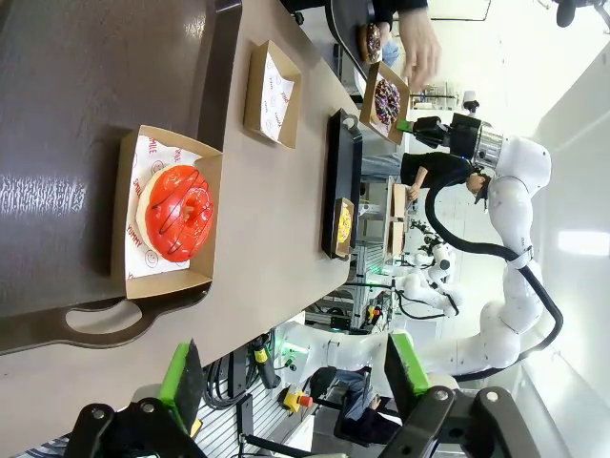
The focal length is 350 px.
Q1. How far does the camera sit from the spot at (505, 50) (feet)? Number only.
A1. 10.1

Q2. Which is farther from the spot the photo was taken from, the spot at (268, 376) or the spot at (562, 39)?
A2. spot at (562, 39)

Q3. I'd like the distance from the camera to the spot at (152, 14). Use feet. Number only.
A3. 0.9

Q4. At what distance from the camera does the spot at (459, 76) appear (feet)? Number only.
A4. 12.2

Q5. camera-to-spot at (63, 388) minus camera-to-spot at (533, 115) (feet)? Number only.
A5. -9.8

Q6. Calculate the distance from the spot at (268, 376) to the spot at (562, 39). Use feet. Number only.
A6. 12.4

